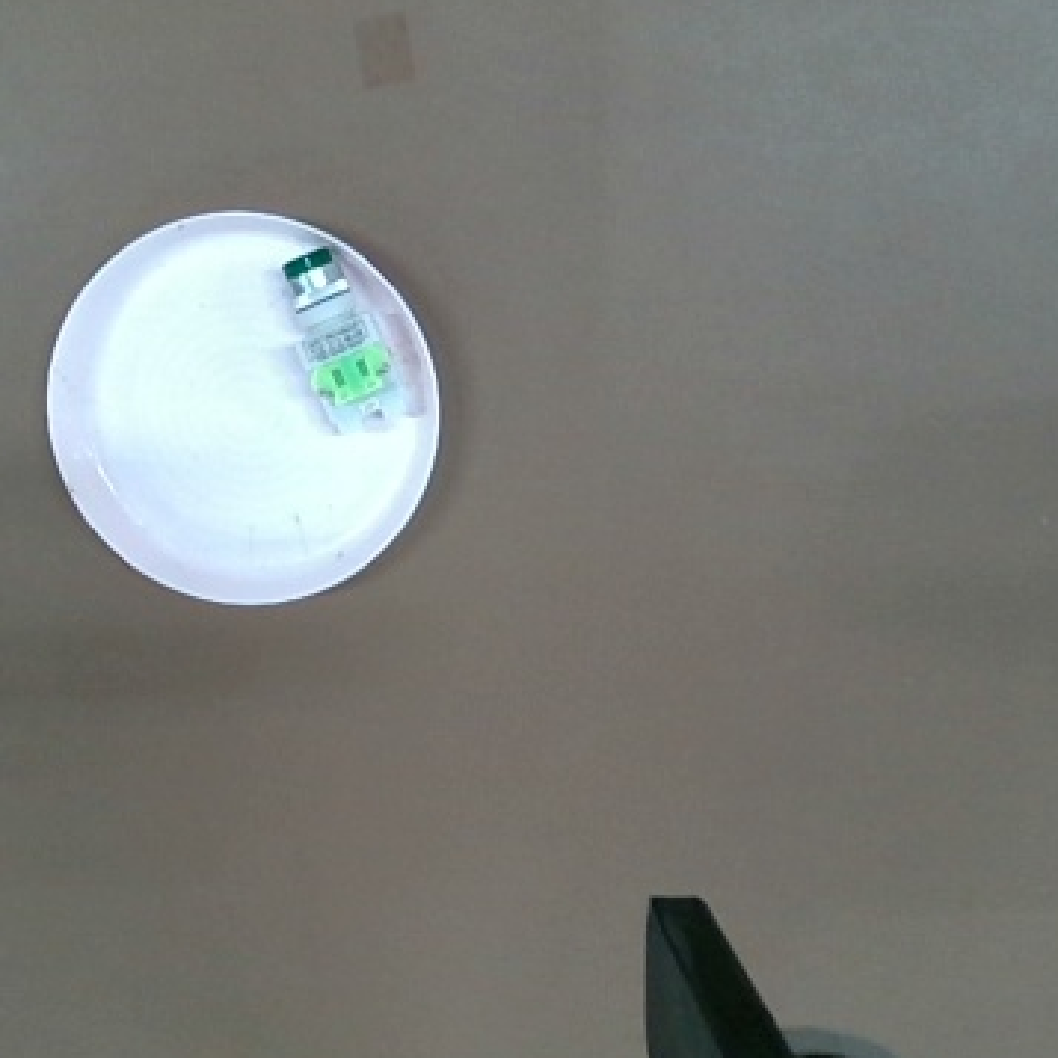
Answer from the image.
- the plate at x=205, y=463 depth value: 55.7 cm
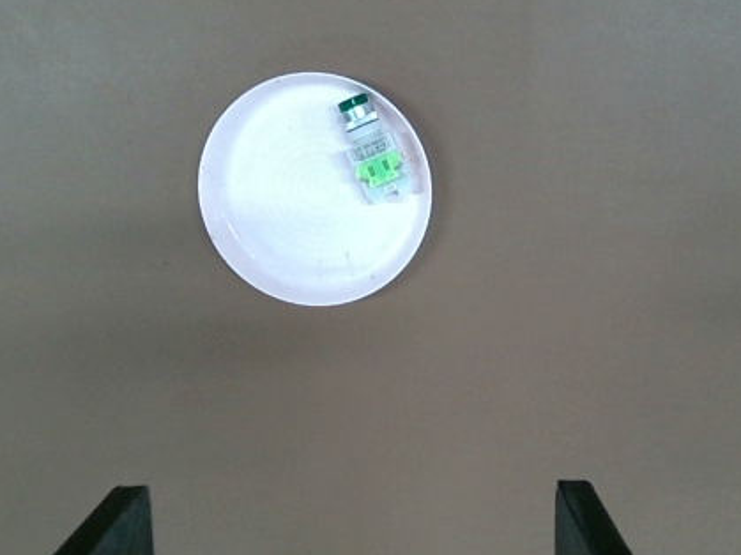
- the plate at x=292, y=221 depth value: 55.7 cm
